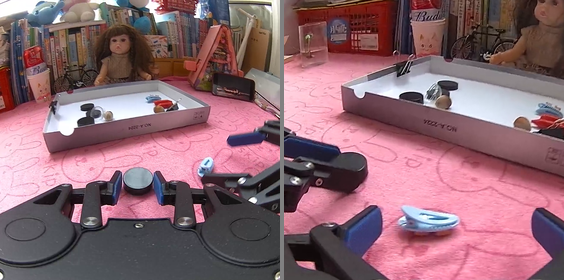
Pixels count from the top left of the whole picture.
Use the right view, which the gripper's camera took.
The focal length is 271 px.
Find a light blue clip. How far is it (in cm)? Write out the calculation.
Location: (428, 220)
Edge pixels: (400, 217), (455, 228)
Span in the image = √((455 − 400)² + (228 − 217)²) = 56 px
True span ≈ 3.8 cm
Distance = focal length × true span ÷ span in the image = 271 × 3.8 ÷ 56 = 18.4 cm
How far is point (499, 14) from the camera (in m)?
0.583
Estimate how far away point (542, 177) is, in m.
0.238
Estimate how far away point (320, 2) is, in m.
0.658
